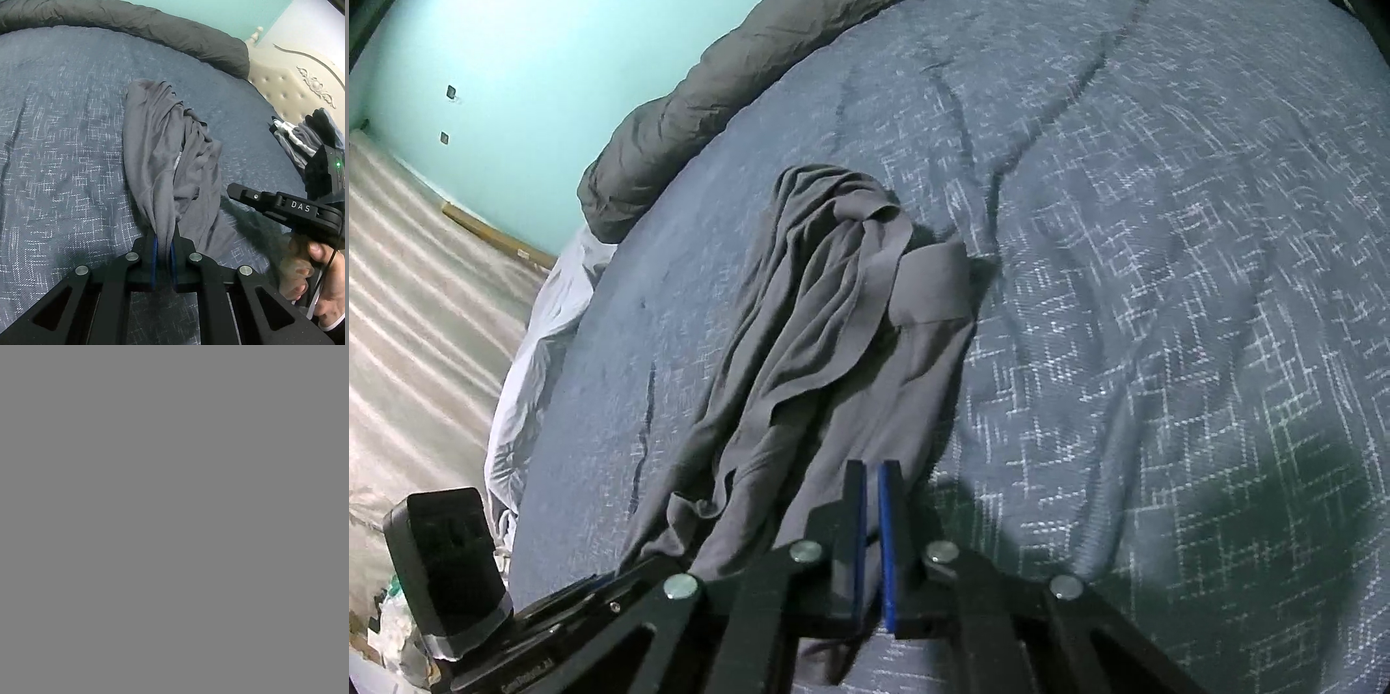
From the camera, how far is the spot at <88, 113>, in millimeters? Format: JSON
Answer:
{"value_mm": 184}
what depth is the spot at <57, 255> at
In millimeters, please. Format: JSON
Answer:
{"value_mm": 92}
Need depth of the spot at <236, 255> from the camera. In millimeters, please. Format: JSON
Answer:
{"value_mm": 175}
Looking at this photo, what's the depth of the blue bedspread at <29, 159>, in millimeters? Format: JSON
Answer:
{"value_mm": 118}
